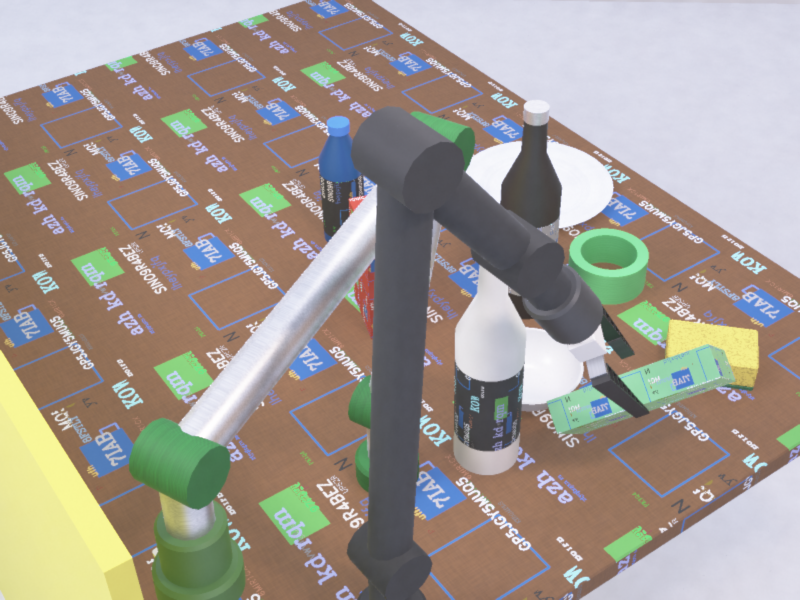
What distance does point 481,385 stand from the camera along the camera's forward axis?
1.228 meters

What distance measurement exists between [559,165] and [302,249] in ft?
1.419

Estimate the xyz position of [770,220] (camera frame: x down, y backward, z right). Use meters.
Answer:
(-0.210, -3.045, 0.980)

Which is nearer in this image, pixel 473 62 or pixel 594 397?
pixel 594 397

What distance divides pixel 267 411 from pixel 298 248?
0.323 meters

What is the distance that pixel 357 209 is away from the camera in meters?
1.073

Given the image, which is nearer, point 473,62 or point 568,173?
point 568,173

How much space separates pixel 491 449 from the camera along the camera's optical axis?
1291 mm

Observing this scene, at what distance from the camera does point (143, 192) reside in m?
1.762

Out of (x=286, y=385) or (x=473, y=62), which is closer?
(x=286, y=385)

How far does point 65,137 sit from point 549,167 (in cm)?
88.4

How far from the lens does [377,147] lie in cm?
80.6

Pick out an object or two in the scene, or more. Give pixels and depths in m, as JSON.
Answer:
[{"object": "box", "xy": [646, 388], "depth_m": 1.193}]

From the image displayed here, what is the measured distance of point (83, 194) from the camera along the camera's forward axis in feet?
5.779

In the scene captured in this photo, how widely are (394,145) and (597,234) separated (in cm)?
83.0

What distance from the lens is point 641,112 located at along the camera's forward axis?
346.8 cm

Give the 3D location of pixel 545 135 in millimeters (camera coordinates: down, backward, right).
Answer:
(-196, -1370, 173)

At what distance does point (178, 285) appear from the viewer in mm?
1590
